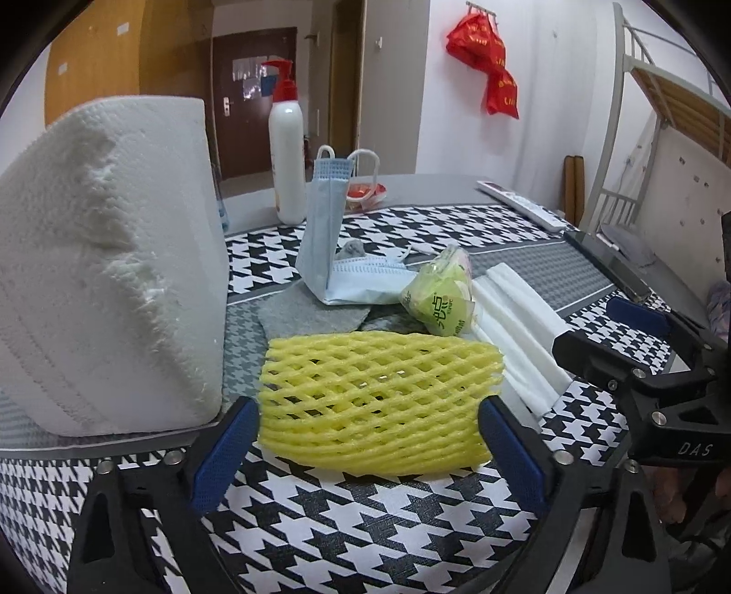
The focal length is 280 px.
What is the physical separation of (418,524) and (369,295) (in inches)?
5.60

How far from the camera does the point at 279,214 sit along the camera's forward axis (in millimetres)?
301

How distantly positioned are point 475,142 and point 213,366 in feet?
5.298

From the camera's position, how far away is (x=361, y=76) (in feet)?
4.605

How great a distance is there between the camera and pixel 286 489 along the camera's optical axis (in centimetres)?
11.5

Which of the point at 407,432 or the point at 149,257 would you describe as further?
the point at 407,432

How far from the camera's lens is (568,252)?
31.7 centimetres

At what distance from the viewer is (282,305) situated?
0.185 metres

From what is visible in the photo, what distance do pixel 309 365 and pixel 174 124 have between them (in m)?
0.144

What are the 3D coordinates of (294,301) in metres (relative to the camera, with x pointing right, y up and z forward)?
(-0.049, 0.011, 0.184)

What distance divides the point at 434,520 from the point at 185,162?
0.232m

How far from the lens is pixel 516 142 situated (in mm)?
1296

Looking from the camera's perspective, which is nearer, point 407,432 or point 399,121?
point 407,432

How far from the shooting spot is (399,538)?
0.100 metres

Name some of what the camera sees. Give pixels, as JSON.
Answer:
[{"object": "yellow foam net", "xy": [379, 402]}]

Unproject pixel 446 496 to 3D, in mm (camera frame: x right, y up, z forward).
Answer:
(39, -88, 115)

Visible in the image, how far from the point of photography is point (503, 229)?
0.341 m

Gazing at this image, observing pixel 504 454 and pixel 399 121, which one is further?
pixel 399 121
